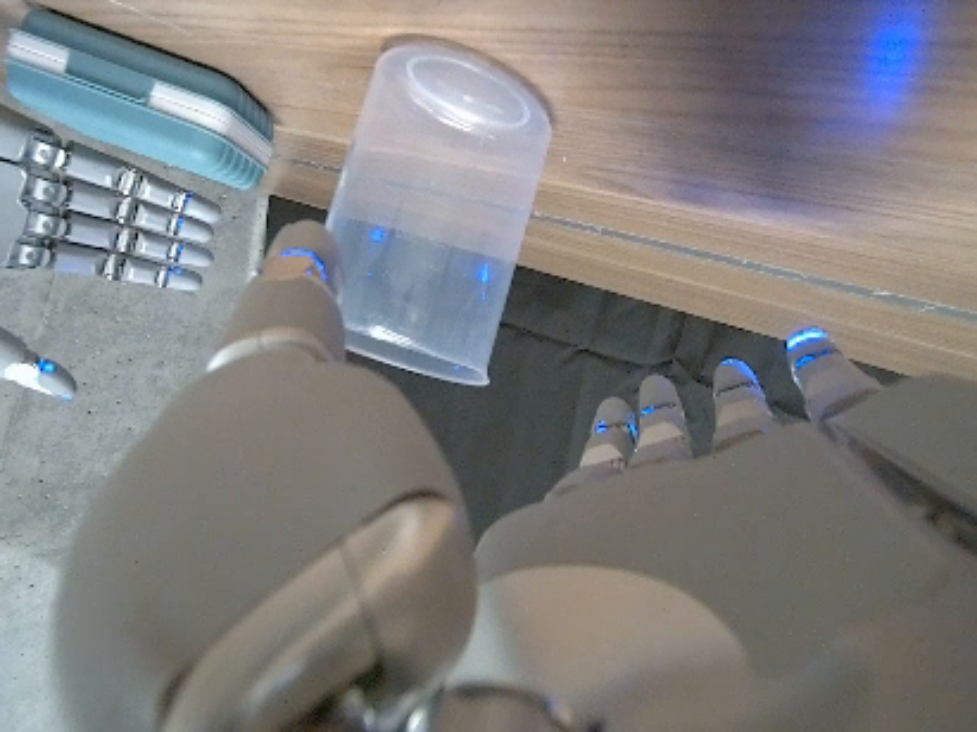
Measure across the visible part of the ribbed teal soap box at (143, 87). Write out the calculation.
Real size ≈ 5.0 cm
Edge pixels: (122, 146), (157, 50)
Size in pixels = √((157 - 122)² + (146 - 50)²) = 102 px
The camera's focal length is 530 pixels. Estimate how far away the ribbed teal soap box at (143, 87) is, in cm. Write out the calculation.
Depth = focal length · real size / size in pixels = 530 · 5.0 / 102 = 26.0 cm
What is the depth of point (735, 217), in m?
0.23
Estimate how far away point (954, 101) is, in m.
0.11
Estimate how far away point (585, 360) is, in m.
0.69
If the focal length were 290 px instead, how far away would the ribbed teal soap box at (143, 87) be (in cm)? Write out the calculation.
Depth = focal length · real size / size in pixels = 290 · 5.0 / 102 = 14.2 cm
